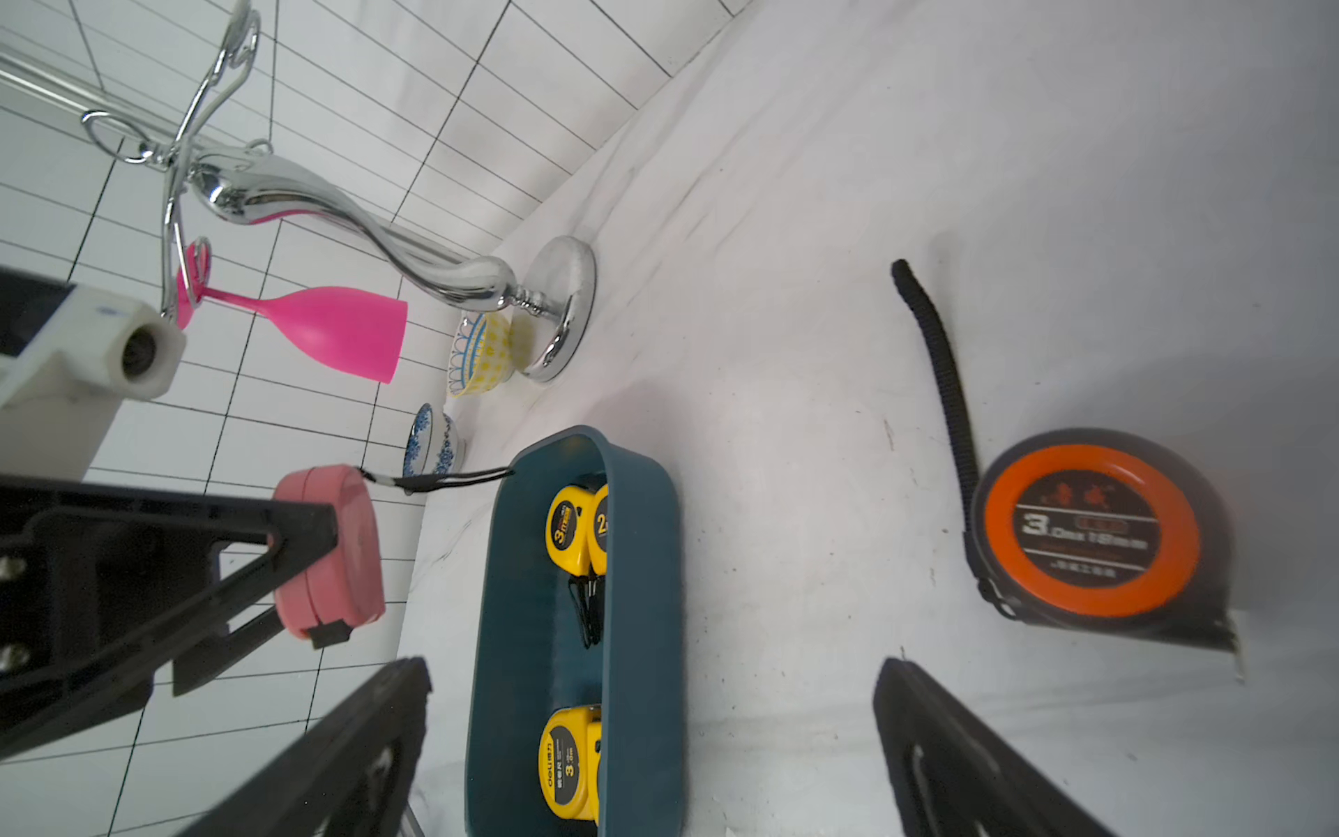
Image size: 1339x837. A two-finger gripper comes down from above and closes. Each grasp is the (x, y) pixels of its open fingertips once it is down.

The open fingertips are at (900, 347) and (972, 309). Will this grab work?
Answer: Yes

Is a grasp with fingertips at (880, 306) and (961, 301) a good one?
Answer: No

